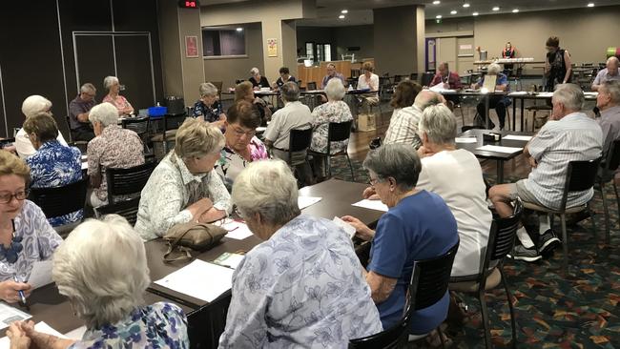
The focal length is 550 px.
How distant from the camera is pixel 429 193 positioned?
7.95ft

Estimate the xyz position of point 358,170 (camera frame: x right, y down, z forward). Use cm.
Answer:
(70, -6, 796)

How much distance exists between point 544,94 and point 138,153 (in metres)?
6.97

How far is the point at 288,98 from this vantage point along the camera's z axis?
22.0 feet

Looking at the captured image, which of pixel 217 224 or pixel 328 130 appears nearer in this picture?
pixel 217 224

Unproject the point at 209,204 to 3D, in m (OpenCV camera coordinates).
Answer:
(-0.56, 0.17, 3.04)

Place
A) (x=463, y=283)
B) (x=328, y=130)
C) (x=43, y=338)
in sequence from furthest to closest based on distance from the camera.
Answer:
1. (x=328, y=130)
2. (x=463, y=283)
3. (x=43, y=338)

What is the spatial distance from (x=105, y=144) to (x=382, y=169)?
321 centimetres

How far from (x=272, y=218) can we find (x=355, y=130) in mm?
10076

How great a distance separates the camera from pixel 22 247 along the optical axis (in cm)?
244

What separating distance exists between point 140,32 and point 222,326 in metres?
10.7

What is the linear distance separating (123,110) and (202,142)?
6351 mm

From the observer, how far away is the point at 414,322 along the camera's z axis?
2.43 meters

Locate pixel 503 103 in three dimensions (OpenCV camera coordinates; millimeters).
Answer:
(3635, -1337, 10367)

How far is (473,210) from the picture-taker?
2953mm

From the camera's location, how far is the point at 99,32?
435 inches

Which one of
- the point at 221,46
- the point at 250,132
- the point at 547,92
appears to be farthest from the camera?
the point at 221,46

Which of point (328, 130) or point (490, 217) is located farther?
point (328, 130)

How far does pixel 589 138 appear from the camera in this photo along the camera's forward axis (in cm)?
422

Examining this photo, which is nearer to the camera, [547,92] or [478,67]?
[547,92]

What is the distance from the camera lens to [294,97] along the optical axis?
6.70 m

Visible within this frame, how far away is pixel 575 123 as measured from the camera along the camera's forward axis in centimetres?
423

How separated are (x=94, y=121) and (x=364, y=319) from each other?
4239mm
